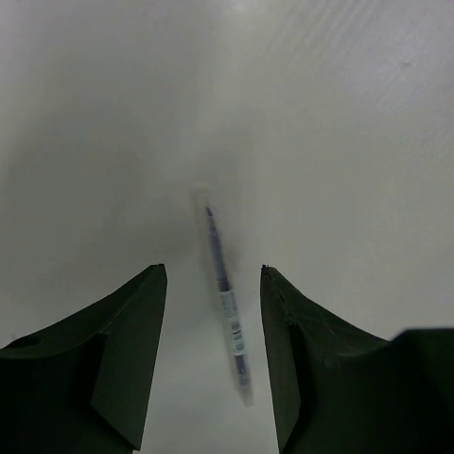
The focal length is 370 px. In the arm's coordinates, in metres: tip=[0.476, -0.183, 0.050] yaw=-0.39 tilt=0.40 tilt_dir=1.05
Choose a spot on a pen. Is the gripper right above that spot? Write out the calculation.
Pen: at (225, 294)
Spot straight below the gripper: (208, 233)
Gap right in the picture ≈ 0.008 m
Gap up in the picture ≈ -0.038 m
Picture right, in the arm's axes = (cos(yaw), sin(yaw)) = (cos(-0.39), sin(-0.39)) = (0.925, -0.380)
Picture up, in the arm's axes = (-sin(yaw), cos(yaw)) = (0.380, 0.925)
Move = gap right × picture right + gap up × picture up = 0.008 × (0.925, -0.380) + (-0.038) × (0.380, 0.925) = (-0.007, -0.038) m
Goal = tip + move = (0.476, -0.183) + (-0.007, -0.038) = (0.469, -0.221) m
Distance to move = √((-0.007)² + (-0.038)²) = 0.039 m
Lined up (within 0.02 m)? 0.039 ≥ 0.02, so no
